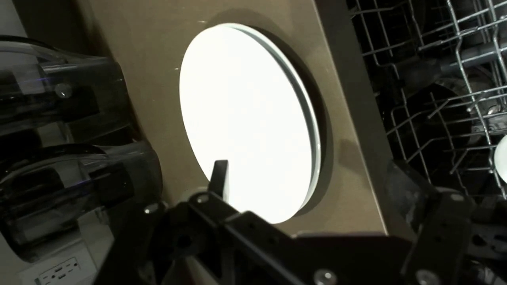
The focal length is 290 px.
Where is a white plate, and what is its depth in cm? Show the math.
Pixel: (243, 114)
Edge pixels: (211, 27), (280, 221)
Size in the image = √((280 - 211)² + (221 - 27)²) = 206 px
Physical size ≈ 19.2 cm
Distance = focal length · physical size / size in the image = 290 · 19.2 / 206 = 27.0 cm
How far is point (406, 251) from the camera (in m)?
0.089
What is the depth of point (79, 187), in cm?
51.2
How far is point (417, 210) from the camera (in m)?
0.131
